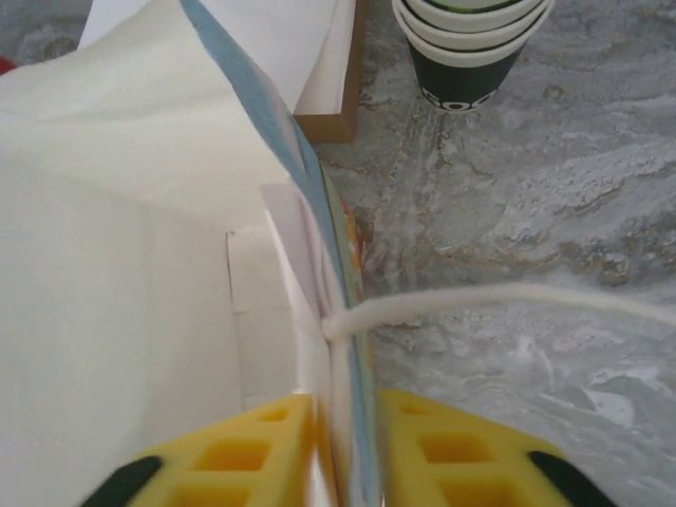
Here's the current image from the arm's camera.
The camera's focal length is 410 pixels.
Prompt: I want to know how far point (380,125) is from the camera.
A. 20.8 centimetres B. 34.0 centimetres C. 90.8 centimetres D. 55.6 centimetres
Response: B.

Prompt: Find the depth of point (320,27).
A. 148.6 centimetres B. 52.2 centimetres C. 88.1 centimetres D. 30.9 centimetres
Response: D.

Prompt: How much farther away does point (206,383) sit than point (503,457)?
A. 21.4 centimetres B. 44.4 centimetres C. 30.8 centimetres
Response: A.

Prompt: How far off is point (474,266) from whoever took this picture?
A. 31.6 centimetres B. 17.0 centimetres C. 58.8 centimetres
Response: A.

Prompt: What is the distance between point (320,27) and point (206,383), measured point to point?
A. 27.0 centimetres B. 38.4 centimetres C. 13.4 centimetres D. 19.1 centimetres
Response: A.

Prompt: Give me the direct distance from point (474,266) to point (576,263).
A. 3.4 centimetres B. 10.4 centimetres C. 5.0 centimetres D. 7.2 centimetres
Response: D.

